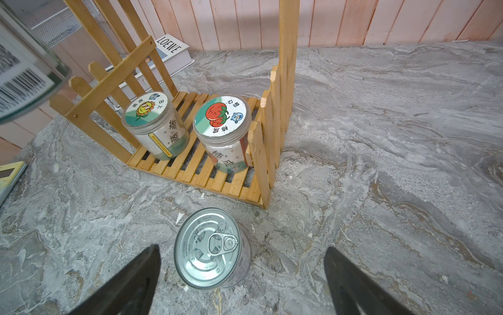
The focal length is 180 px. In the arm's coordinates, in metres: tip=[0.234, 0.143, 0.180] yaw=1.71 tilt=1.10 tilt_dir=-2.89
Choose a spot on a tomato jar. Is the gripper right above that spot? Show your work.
Tomato jar: pixel (220, 116)
Going straight down, the gripper lands at: (269, 277)
Error right in the image ≈ -0.045 m
Error up in the image ≈ 0.173 m
Image right, in the arm's axes = (cos(yaw), sin(yaw)) = (cos(1.71), sin(1.71)) = (-0.139, 0.990)
Image up, in the arm's axes = (-sin(yaw), cos(yaw)) = (-0.990, -0.139)
Move = error right × image right + error up × image up = -0.045 × (-0.139, 0.990) + 0.173 × (-0.990, -0.139) = (-0.165, -0.069) m
Goal = tip + move = (0.234, 0.143) + (-0.165, -0.069) = (0.069, 0.074) m
Length of the move = √((-0.165)² + (-0.069)²) = 0.179 m
Lined up (within 0.02 m)? 0.179 ≥ 0.02, so no
